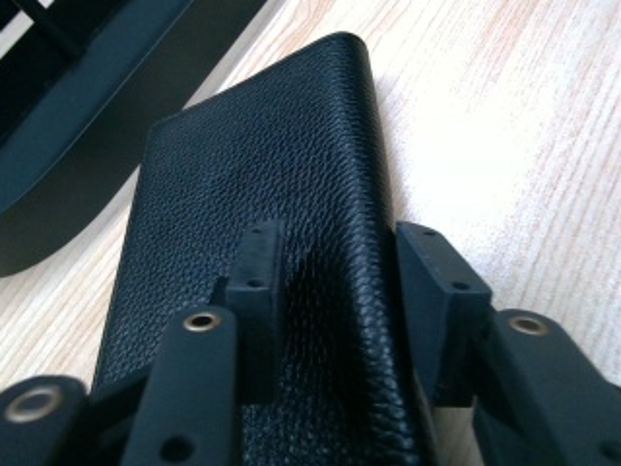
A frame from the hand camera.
Query: Range to the surface at (486, 200)?
Result: 4.7 in
Query: Where along the depth axis is the surface at (571, 315), counting from the camera?
Result: 3.9 in
Query: Report the depth value at the surface at (99, 416).
Result: 2.4 in
